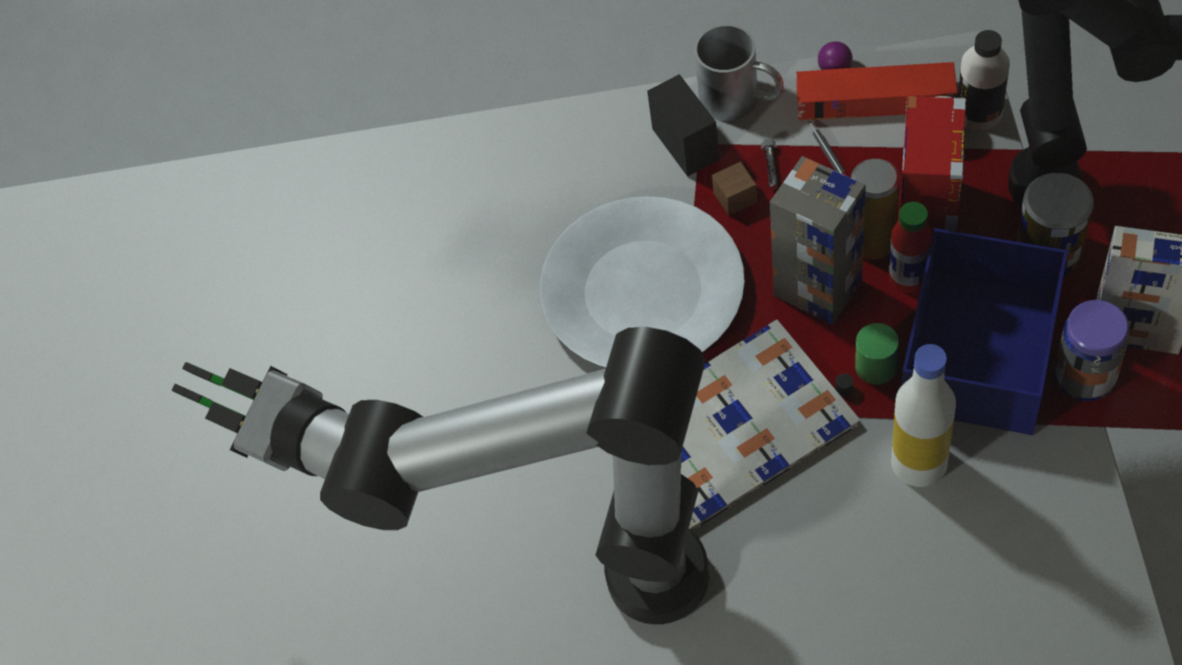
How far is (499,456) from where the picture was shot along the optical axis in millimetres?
1573

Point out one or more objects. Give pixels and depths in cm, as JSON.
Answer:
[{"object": "ball", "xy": [835, 56], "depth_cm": 219.0}, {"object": "box", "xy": [683, 125], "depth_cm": 211.5}]

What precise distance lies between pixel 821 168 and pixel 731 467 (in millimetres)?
335

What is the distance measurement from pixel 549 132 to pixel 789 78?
30.3 centimetres

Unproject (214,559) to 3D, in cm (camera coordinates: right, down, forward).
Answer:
(-41.3, 25.0, 198.9)

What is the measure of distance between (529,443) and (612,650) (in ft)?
1.342

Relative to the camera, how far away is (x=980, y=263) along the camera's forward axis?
2.024m

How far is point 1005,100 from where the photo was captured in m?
2.179

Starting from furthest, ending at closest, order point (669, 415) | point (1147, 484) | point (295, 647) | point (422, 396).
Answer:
point (1147, 484) > point (422, 396) > point (295, 647) > point (669, 415)

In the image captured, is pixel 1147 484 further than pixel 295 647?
Yes

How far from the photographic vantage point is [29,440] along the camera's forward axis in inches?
82.34

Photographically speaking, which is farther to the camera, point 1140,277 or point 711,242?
point 711,242

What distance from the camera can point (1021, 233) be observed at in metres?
2.018

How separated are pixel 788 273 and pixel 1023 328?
0.885 ft

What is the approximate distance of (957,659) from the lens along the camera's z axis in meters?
1.842

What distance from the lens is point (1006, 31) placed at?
3.246 m

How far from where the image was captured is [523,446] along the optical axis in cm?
156.4

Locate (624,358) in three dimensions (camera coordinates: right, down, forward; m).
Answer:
(0.028, 0.022, 1.536)
